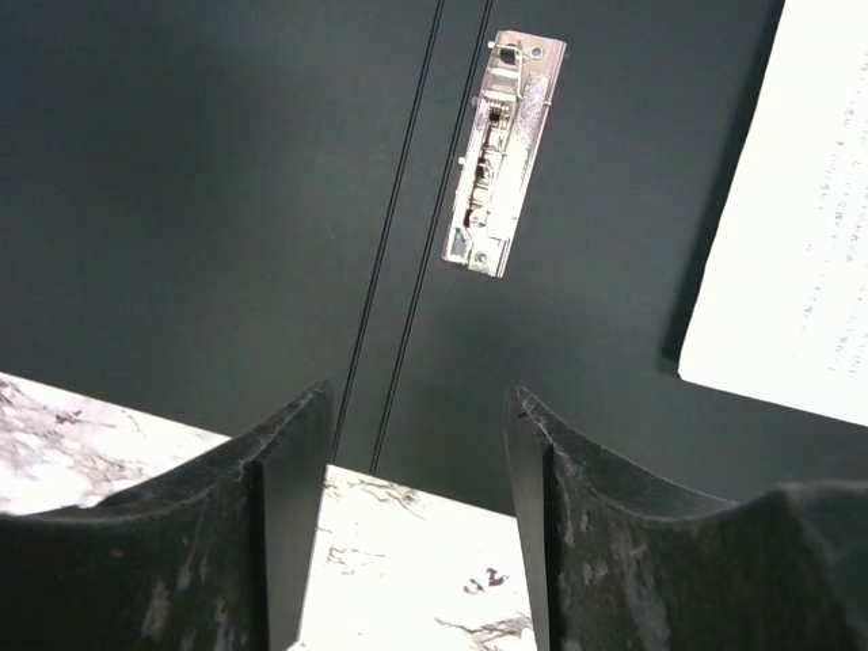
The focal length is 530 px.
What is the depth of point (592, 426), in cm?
23.5
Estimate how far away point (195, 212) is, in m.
0.24
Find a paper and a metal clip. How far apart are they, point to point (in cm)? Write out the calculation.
Paper: at (779, 324), depth ≈ 22.7 cm
Metal clip: at (522, 68), depth ≈ 21.7 cm
Gap in the image plane ≈ 15.4 cm
Depth gap = 22.7 − 21.7 = 1.0 cm
Straight-line distance = √(gap in the image plane² + depth gap²) = √(15.4² + 1.0²) = 15.4 cm
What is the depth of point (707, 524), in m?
0.04
